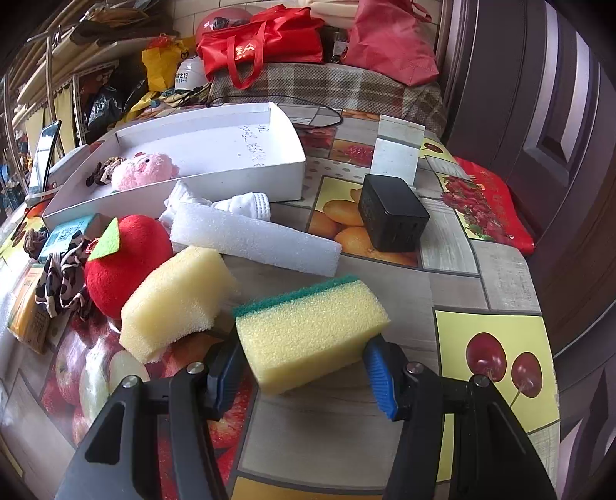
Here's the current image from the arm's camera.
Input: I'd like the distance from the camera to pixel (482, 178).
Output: 0.489 meters.
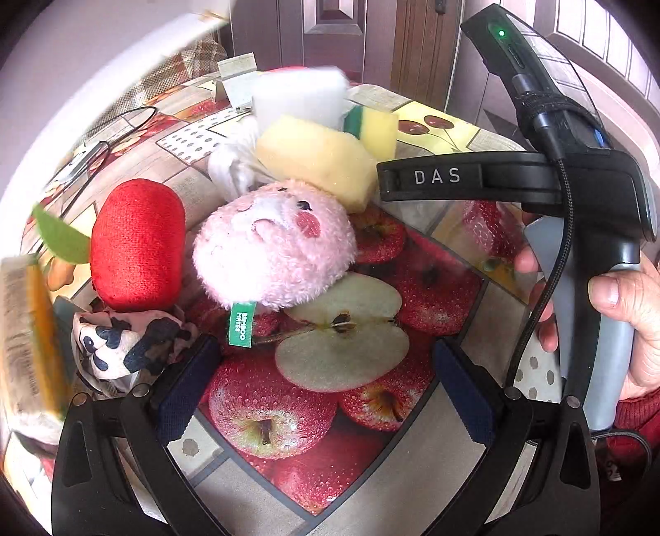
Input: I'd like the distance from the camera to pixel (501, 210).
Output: 0.170 meters.
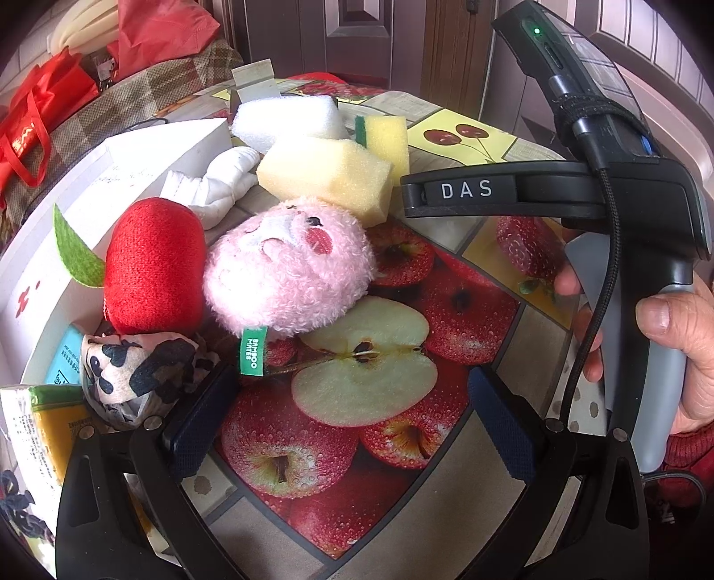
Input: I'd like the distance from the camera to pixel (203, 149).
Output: 0.180 meters.
